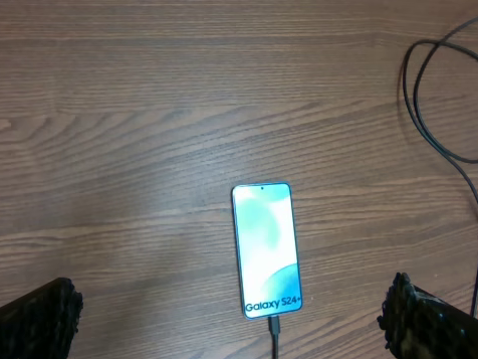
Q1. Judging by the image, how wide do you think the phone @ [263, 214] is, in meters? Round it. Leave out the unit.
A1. 0.08

